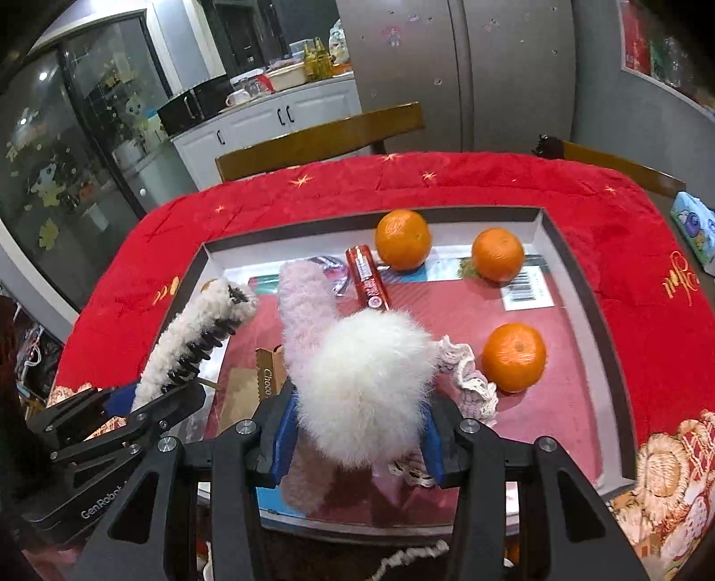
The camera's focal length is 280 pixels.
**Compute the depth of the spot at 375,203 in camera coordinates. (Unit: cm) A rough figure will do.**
28 cm

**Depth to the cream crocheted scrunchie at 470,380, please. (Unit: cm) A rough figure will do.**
12 cm

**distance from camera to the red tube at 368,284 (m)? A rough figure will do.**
0.19 m

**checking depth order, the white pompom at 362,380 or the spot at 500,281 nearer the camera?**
The white pompom at 362,380

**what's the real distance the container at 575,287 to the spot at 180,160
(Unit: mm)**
2387 mm

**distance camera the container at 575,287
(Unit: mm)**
146 mm

